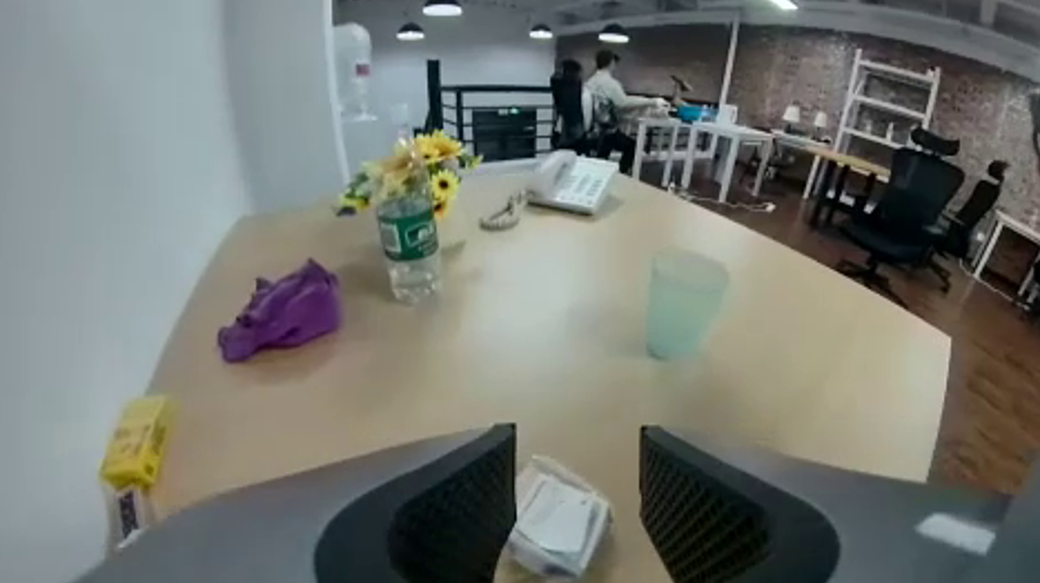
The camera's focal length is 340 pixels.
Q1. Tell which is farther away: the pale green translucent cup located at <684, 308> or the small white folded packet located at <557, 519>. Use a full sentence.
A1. Of the pale green translucent cup located at <684, 308> and the small white folded packet located at <557, 519>, the one sitting further away is the pale green translucent cup.

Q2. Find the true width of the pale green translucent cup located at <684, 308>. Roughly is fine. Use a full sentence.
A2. Edge to edge, the pale green translucent cup located at <684, 308> spans 0.07 meters.

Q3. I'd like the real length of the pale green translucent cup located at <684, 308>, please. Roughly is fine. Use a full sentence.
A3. Along its longest axis, the pale green translucent cup located at <684, 308> measures 0.11 meters.

